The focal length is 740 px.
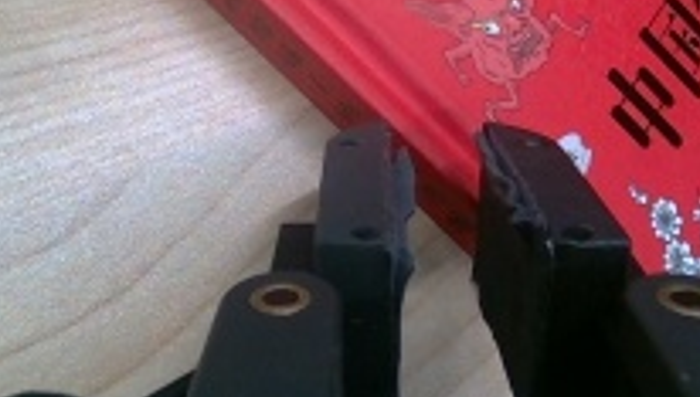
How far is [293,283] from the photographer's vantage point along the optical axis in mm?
70

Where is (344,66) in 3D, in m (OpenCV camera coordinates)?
(-0.001, -0.017, 0.097)

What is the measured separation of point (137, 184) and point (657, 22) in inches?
3.63

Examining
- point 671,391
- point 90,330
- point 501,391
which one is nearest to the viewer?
point 671,391

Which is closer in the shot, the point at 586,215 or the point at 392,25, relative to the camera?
the point at 586,215

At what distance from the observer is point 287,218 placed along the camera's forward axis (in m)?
0.109

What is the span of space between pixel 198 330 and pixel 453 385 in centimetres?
3.9

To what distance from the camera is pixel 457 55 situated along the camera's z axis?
0.103 meters

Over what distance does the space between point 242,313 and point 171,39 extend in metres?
0.056

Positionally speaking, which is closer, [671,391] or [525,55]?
[671,391]

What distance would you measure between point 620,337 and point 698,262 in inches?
1.91

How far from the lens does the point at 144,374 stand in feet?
0.313

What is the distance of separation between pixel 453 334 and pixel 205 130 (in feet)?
0.160

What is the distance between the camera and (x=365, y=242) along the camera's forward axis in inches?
2.83

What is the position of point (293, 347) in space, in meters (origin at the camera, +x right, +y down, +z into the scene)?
(-0.005, 0.013, 0.063)

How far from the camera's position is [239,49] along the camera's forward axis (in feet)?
0.362

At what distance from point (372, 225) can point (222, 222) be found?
0.037 meters

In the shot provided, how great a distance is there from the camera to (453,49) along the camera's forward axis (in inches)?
4.06

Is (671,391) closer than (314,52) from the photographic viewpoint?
Yes

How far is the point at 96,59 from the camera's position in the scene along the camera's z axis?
0.104 metres

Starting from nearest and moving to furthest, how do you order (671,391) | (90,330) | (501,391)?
(671,391)
(90,330)
(501,391)

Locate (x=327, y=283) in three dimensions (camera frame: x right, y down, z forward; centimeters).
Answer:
(-0.2, 0.8, 7.0)

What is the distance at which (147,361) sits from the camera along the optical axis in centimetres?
9.6
